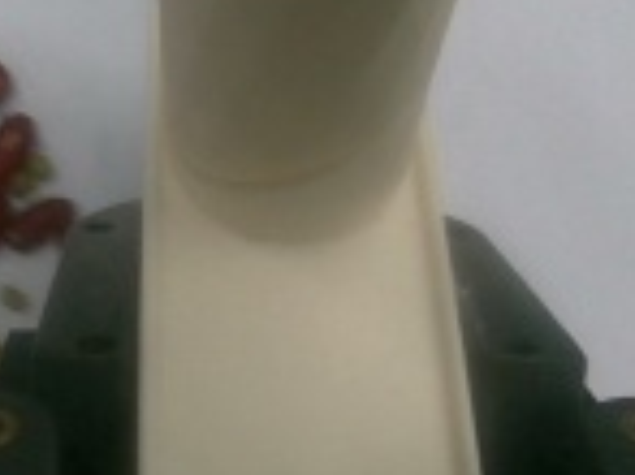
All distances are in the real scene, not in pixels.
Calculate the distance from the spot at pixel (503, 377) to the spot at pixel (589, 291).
about 13.5 centimeters

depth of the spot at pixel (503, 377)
about 8.3 centimeters

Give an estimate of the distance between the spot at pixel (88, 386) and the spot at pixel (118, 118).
about 11.2 centimeters

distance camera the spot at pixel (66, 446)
about 7.7 centimeters

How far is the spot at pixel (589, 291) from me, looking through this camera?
about 21.2 centimeters

